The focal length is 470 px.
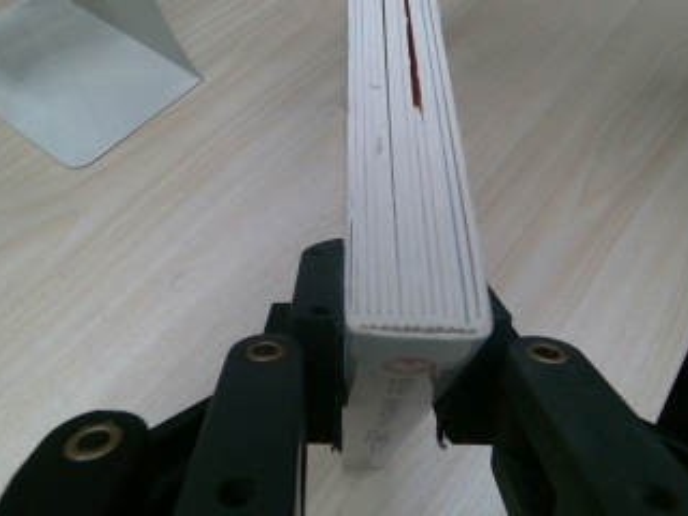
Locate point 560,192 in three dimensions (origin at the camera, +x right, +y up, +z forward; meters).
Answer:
(0.106, 0.032, 0.229)

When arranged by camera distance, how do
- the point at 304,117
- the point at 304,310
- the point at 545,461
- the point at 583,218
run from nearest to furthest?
the point at 545,461, the point at 304,310, the point at 583,218, the point at 304,117

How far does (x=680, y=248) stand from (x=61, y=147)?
30.1 cm

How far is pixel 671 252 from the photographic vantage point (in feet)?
0.705

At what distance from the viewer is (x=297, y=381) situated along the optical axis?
66mm

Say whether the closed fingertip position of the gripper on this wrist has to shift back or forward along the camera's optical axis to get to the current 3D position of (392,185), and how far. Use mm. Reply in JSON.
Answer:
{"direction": "back", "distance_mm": 38}

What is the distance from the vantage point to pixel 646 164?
9.49 inches

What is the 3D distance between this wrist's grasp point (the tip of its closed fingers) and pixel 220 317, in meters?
0.097

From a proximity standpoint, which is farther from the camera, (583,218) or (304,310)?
(583,218)

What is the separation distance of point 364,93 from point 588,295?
161mm

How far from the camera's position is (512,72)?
0.272 meters

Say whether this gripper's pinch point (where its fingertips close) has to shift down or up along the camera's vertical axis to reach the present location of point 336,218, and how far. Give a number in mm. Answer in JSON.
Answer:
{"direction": "up", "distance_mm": 26}

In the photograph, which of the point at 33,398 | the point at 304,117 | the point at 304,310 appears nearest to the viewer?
the point at 304,310

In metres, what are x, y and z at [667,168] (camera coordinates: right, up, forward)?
(0.168, 0.046, 0.241)

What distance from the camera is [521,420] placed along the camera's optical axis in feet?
0.218

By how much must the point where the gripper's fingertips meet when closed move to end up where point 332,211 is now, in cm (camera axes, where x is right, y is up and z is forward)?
(-1.5, 2.9, 10.4)

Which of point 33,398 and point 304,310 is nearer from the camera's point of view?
point 304,310

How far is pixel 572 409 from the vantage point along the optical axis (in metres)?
0.060

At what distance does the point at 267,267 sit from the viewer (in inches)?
7.92

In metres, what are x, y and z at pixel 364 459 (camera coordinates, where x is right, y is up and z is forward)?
(0.006, -0.061, 0.142)

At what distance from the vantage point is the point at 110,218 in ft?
0.688

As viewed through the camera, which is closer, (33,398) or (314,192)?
(33,398)

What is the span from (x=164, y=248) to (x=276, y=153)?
7.2cm

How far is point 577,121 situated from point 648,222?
2.69 inches

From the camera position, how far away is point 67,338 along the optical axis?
181 millimetres

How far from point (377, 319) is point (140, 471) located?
3.6 cm

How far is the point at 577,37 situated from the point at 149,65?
0.260m
